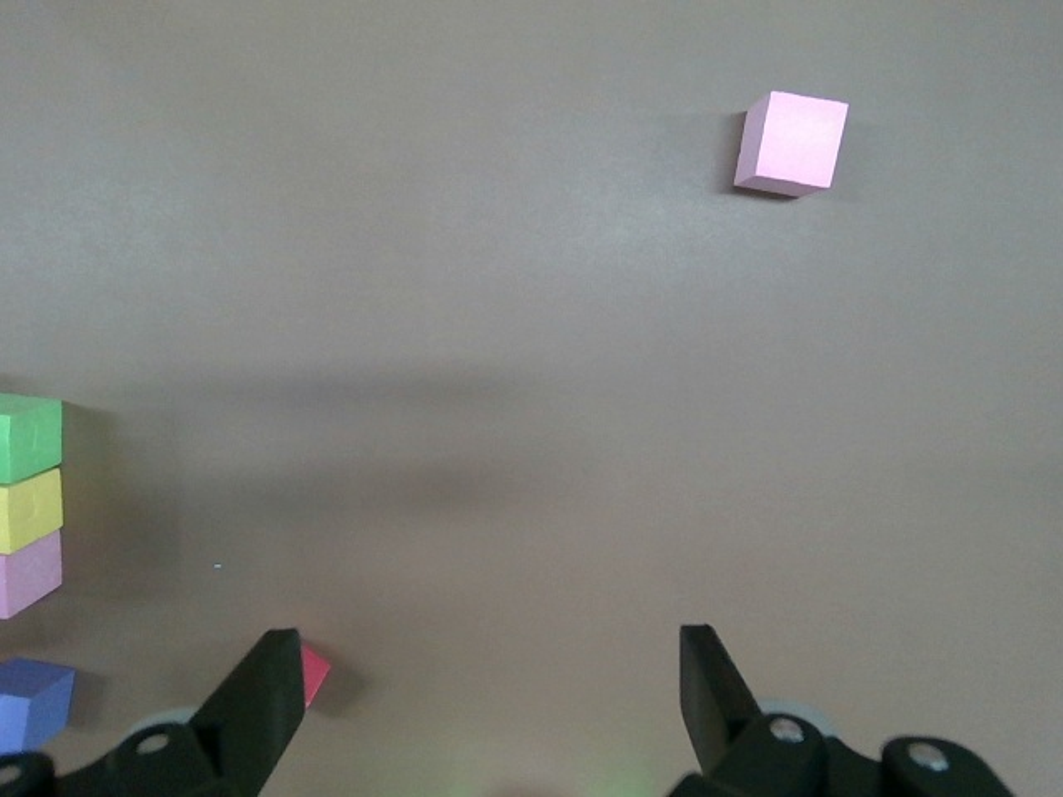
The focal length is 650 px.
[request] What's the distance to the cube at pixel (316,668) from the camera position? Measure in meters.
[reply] 0.610
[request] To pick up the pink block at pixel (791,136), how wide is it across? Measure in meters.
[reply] 0.074
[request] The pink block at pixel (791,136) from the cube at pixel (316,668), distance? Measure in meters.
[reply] 0.620
